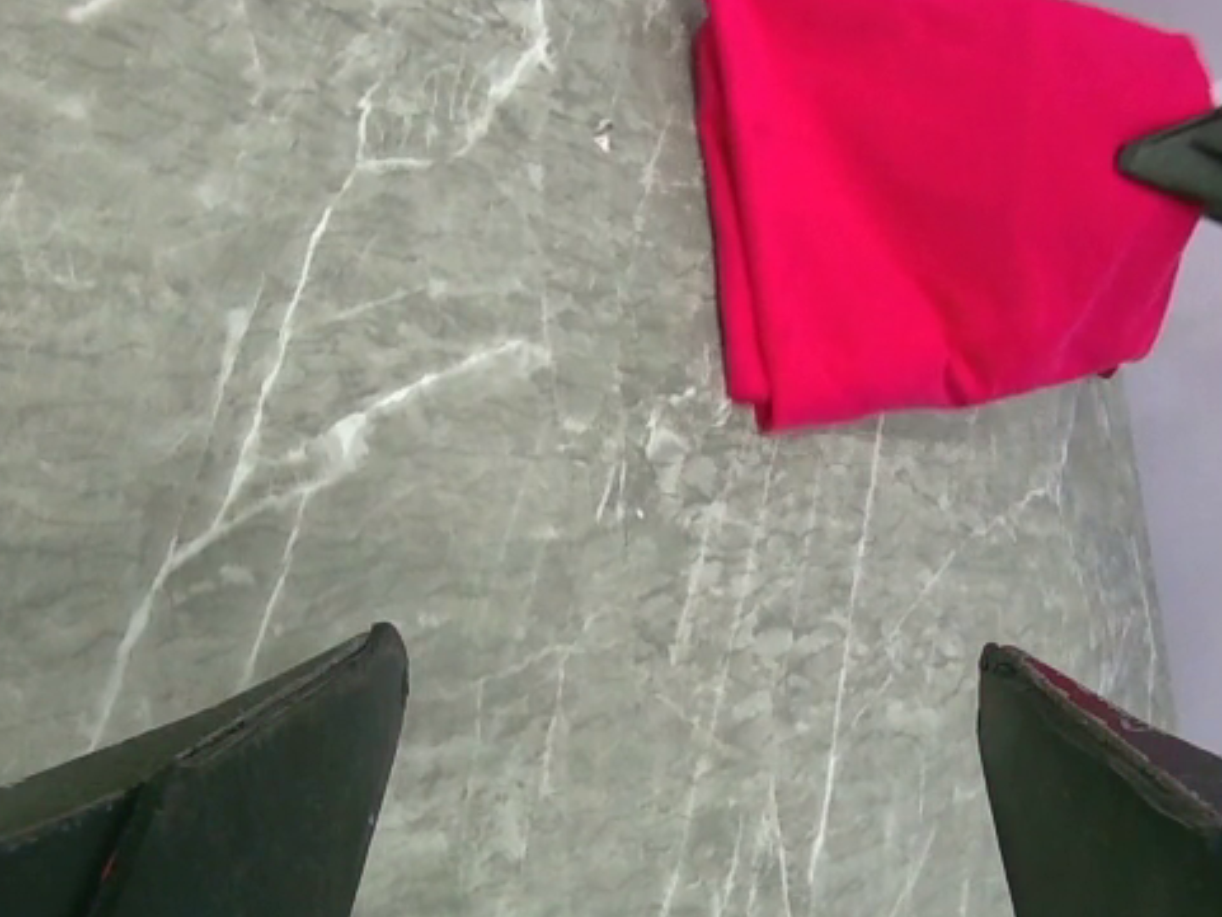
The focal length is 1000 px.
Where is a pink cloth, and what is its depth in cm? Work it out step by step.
Position in the image: (938, 242)
Opposite edges: (710, 187), (1139, 187)
Size in the image = 1139 - 710 = 429 px
Actual size ≈ 21.0 cm
Distance = focal length × actual size / size in the image = 1000 × 21.0 / 429 = 49.0 cm
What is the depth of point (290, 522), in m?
0.285
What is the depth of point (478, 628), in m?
0.325
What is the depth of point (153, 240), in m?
0.270
